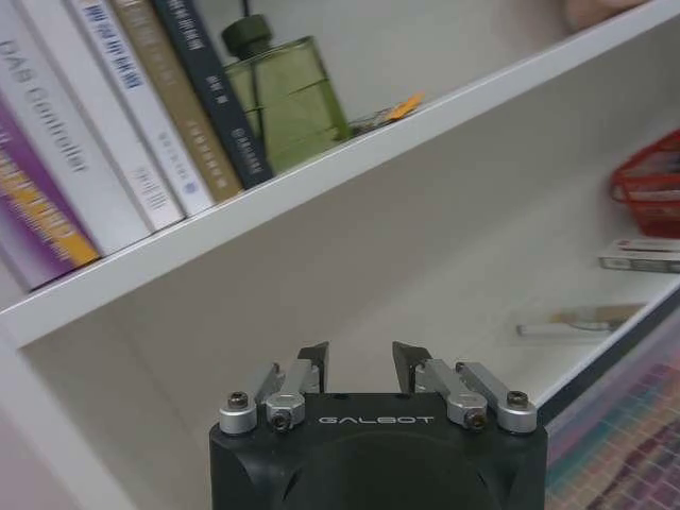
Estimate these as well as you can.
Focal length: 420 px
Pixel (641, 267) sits 524 millimetres from the camera.
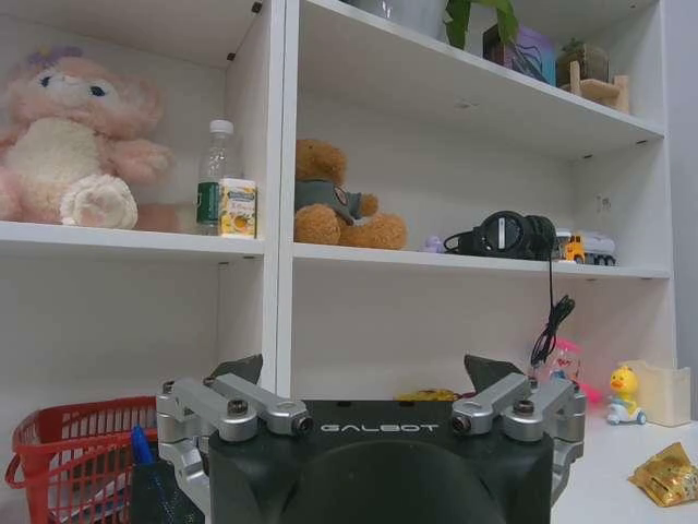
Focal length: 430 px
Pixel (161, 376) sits 678 millimetres from the camera.
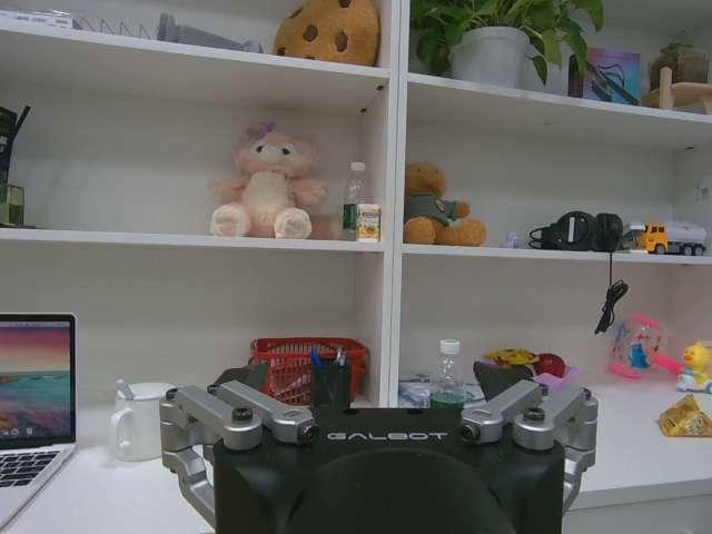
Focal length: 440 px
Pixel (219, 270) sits 1027 millimetres from the camera.
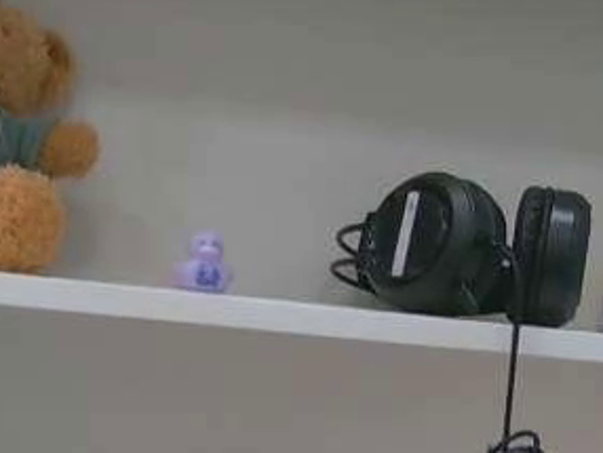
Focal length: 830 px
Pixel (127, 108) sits 725 millimetres from the camera.
